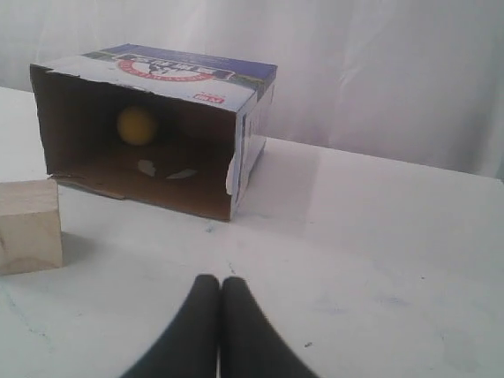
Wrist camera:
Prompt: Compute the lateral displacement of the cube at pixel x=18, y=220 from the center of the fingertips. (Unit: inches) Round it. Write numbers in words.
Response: left by six inches

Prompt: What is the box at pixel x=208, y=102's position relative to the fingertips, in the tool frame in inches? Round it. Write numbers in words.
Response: left by zero inches, up by zero inches and forward by fourteen inches

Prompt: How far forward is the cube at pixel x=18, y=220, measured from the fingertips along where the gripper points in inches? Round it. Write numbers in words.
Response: nine inches

